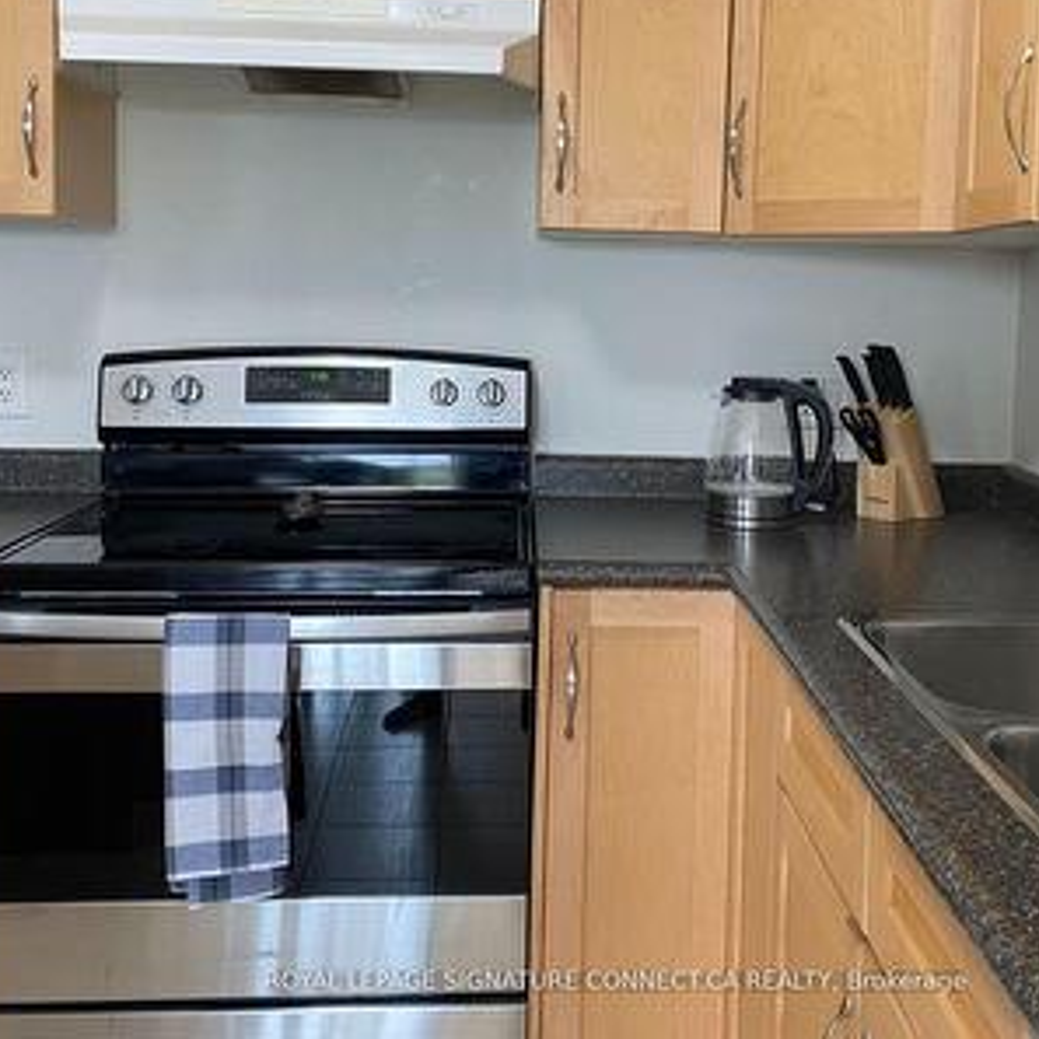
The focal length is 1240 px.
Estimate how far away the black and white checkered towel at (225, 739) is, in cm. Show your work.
Edges: (227, 615), (225, 900)
Actual size ≈ 38.3 cm
Size in the image = √((227 − 225)² + (900 − 615)²) = 285 px
Distance = focal length × actual size / size in the image = 1240 × 38.3 / 285 = 166.6 cm
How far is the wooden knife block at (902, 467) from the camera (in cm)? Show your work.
Edges: (897, 408), (897, 523)
Actual size ≈ 20.4 cm
Size in the image = 523 − 408 = 115 px
Distance = focal length × actual size / size in the image = 1240 × 20.4 / 115 = 220.0 cm
